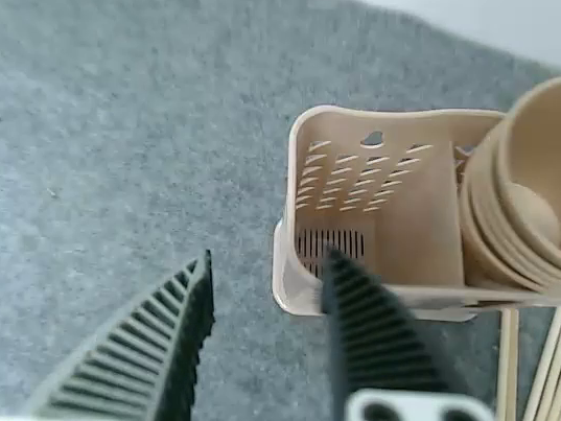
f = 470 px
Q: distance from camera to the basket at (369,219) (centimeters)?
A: That's 34.9 centimeters.
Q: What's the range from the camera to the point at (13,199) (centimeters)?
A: The depth is 36.2 centimeters.
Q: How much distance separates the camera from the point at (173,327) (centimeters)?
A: 10.1 centimeters from the camera.
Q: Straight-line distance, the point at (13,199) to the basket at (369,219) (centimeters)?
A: They're about 27.4 centimeters apart.
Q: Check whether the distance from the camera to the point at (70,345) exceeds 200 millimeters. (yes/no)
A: Yes.
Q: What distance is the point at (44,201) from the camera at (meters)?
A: 0.362 meters from the camera.
